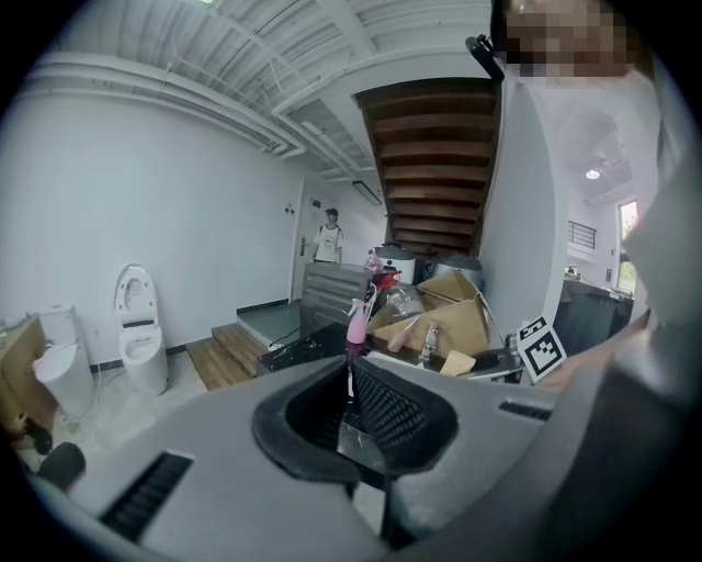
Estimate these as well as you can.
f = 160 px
Need the farther of the point at (315, 276) and the point at (467, 221) from the camera. point at (467, 221)
Could you work out the distance between the point at (315, 276) and the point at (235, 281) (m)? Leave out the unit. 1.44
What's the camera's distance to the point at (241, 235) (m)? Leave out the unit. 1.85
Ranking the point at (235, 281) and the point at (307, 213) by distance from the camera, which comes out farther? point at (307, 213)
Does the point at (370, 157) fall at a range of less than 1 metre from the camera? Return a boolean. false
Depth reading at the point at (341, 126) (m)? Leave out the unit. 1.74
Please compute the straight-line distance between the point at (370, 157) and the point at (307, 213). [m] Leave out the unit. 1.39
